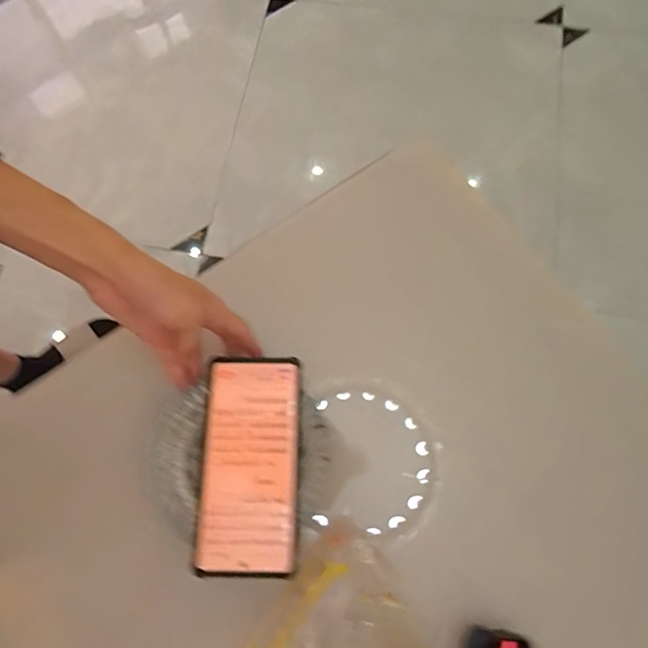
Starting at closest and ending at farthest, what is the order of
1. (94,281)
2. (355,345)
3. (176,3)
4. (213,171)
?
(94,281) < (355,345) < (213,171) < (176,3)

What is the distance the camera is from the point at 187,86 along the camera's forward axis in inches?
47.45

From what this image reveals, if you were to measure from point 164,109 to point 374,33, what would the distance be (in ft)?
1.852

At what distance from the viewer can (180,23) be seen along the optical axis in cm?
124.9

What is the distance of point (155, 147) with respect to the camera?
45.64 inches

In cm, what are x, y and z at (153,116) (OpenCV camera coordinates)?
(-44.1, -53.7, 120.8)

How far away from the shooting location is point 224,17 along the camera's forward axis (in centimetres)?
121.7

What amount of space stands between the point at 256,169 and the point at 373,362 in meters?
0.513

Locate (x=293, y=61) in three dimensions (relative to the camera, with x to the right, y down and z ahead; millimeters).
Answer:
(-75, -652, 1160)

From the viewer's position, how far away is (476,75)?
1169 mm

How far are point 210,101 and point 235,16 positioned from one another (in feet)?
0.853

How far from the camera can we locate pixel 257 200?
1.046 meters

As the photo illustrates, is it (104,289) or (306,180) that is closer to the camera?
(104,289)

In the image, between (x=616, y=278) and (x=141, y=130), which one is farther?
(x=141, y=130)

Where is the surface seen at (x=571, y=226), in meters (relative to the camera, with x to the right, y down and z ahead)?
(0.564, -0.222, 1.064)

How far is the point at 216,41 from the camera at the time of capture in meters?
1.190

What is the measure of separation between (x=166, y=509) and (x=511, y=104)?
119.1 cm

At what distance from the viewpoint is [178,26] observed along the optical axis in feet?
4.076

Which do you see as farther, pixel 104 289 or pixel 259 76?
pixel 259 76

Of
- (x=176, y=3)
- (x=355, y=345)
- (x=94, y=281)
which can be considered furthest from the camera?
(x=176, y=3)

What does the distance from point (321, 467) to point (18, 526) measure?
0.385m

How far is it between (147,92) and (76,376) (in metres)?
0.927

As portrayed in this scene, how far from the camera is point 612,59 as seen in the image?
1.096m
